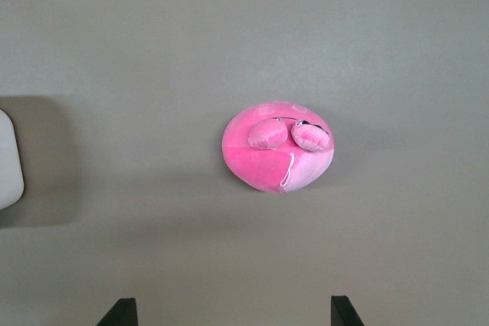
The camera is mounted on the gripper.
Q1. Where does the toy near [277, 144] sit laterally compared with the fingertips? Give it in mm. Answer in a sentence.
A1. Measured sideways from the fingers, the position of the toy near [277, 144] is 43 mm right.

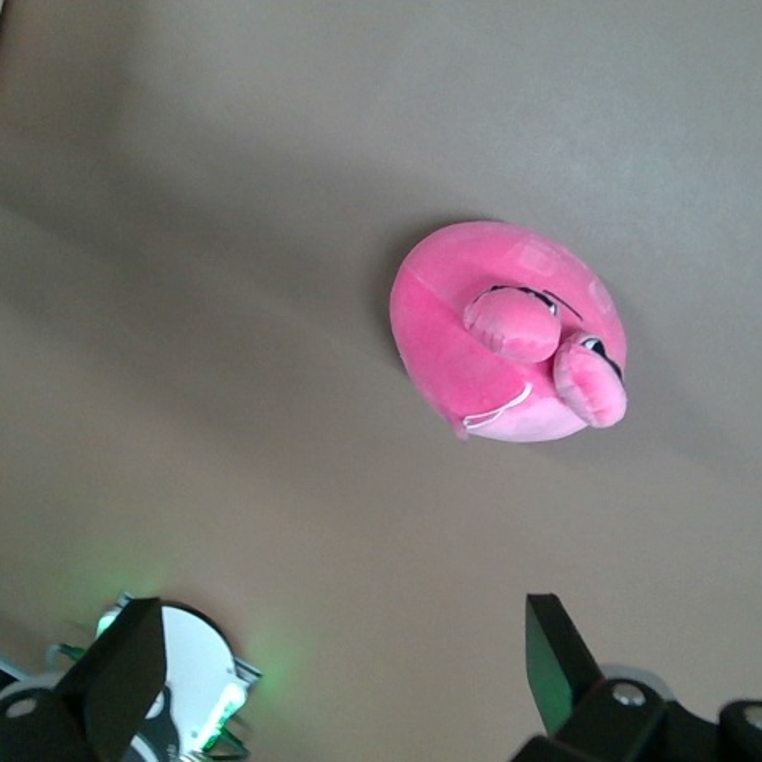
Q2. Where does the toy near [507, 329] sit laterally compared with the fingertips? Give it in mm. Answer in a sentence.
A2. Measured sideways from the fingers, the position of the toy near [507, 329] is 80 mm right.

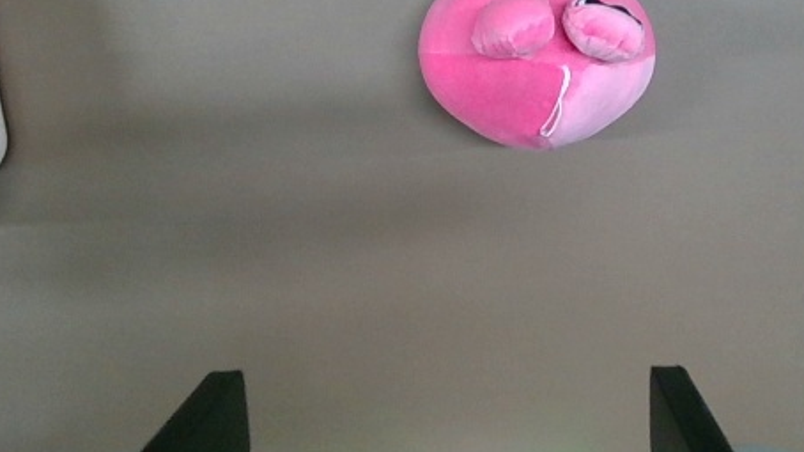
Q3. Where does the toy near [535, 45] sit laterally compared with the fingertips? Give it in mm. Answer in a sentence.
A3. Measured sideways from the fingers, the position of the toy near [535, 45] is 40 mm right.

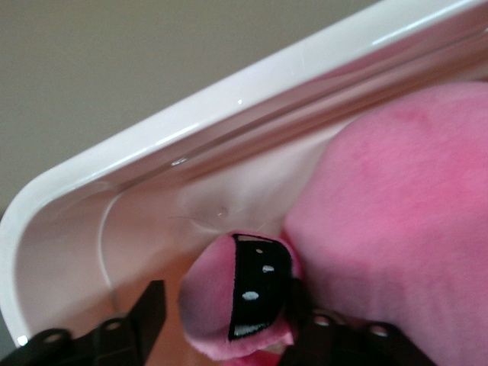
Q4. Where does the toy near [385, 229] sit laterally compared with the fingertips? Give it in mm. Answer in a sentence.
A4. Measured sideways from the fingers, the position of the toy near [385, 229] is 78 mm right.

